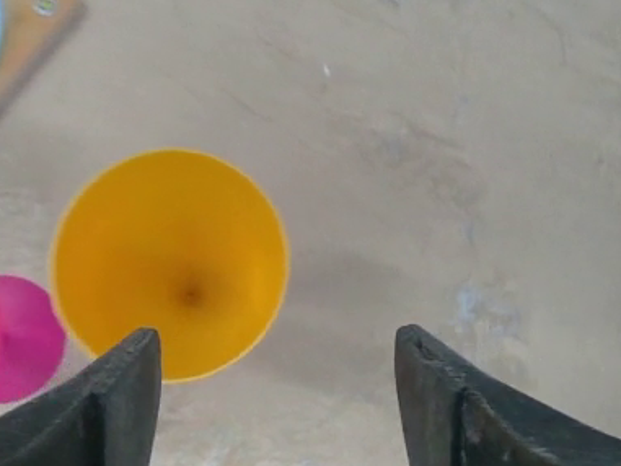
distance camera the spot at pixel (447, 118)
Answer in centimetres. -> 42.4
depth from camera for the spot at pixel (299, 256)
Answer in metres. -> 0.395
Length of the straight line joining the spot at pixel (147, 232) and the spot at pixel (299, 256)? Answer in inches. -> 5.6
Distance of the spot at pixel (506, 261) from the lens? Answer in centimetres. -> 41.1
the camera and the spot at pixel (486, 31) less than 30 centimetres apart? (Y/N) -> N
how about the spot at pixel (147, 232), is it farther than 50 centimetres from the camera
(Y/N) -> N
